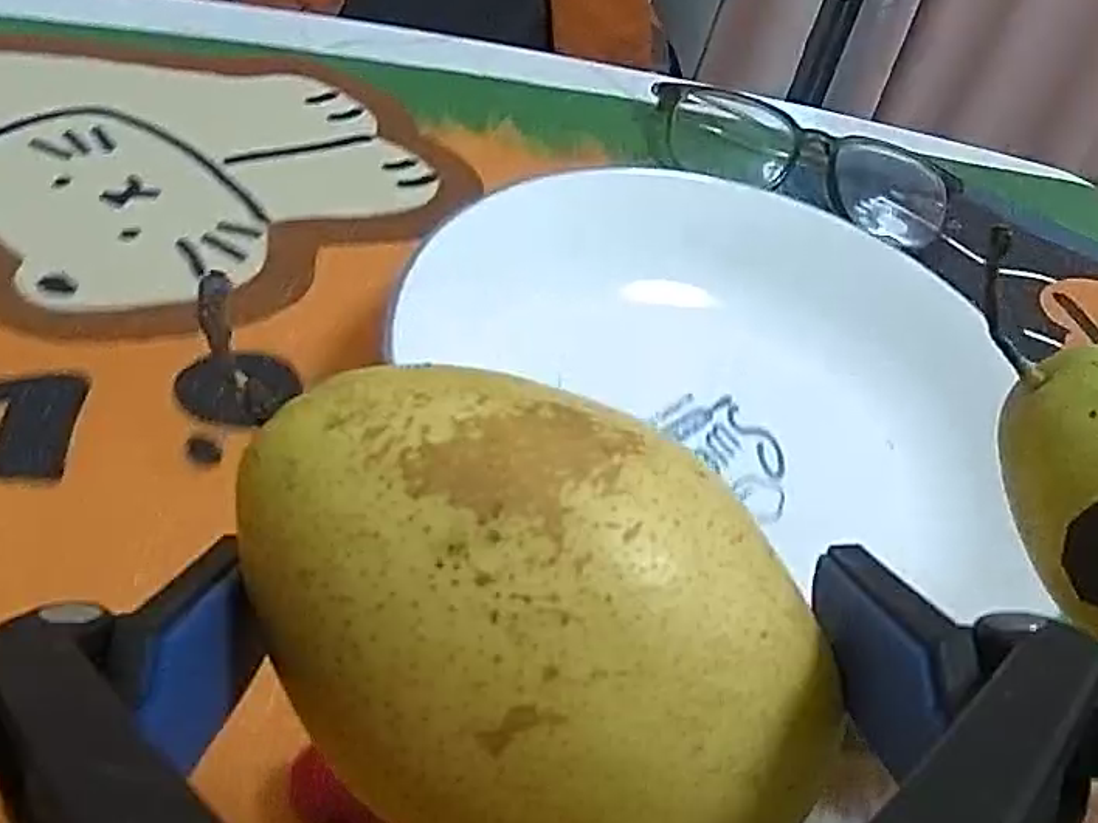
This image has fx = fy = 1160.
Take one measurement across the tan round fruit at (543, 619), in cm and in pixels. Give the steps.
Real size ~ 6.1 cm
Edges: (261, 619), (813, 619)
Size in pixels = 813 - 261 = 552 px
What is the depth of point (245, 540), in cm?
12.7
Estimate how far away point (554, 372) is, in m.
0.342
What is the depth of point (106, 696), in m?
0.082
